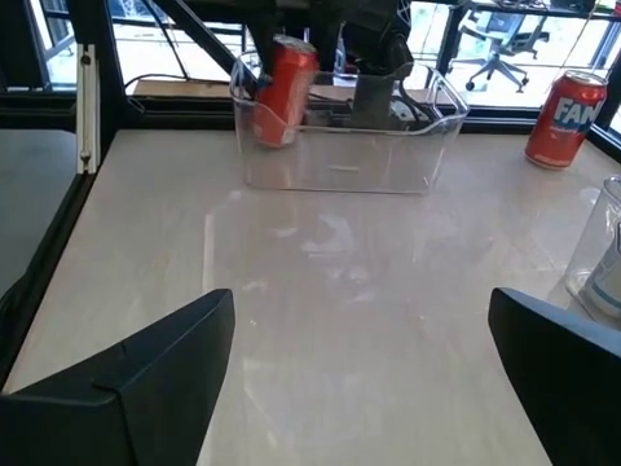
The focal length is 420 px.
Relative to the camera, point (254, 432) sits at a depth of 27.0cm.
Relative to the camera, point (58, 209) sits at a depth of 43.6cm.
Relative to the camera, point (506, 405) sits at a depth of 29.5cm.
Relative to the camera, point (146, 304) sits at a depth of 34.7cm.
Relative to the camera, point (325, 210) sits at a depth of 46.4cm.
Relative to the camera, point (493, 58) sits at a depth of 324.0cm.
